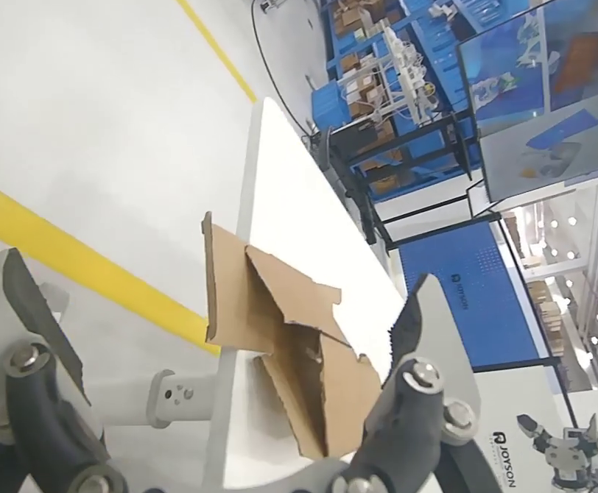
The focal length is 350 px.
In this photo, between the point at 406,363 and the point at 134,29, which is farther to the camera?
the point at 134,29

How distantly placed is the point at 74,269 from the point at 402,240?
4002mm

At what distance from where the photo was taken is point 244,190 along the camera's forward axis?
30.9 cm

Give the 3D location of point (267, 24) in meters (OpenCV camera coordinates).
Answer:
(-0.244, -1.780, 2.839)

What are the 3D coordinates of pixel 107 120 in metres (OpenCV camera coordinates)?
(-0.564, -0.381, 0.973)

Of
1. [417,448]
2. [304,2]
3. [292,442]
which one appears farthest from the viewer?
[304,2]

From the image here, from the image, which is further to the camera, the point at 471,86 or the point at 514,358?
the point at 514,358

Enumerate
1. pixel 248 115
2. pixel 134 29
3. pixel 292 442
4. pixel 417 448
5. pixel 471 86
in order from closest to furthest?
1. pixel 417 448
2. pixel 292 442
3. pixel 134 29
4. pixel 248 115
5. pixel 471 86

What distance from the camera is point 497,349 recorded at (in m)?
3.317

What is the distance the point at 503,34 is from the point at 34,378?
257.3 cm

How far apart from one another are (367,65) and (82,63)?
9.874 feet

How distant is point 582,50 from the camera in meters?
2.128

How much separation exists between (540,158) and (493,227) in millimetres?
1354

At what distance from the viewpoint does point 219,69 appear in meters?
1.779

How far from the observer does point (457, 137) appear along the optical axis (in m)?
2.668

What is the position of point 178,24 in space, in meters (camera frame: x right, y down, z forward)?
(-0.535, -1.010, 1.531)

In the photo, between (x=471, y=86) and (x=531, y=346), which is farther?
(x=531, y=346)

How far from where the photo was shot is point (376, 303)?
57.7 centimetres

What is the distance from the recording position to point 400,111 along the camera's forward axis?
9.789 ft

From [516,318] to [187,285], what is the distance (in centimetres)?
326.8

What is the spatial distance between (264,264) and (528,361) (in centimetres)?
360.2

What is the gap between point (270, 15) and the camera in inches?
117.71

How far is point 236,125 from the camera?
5.778ft
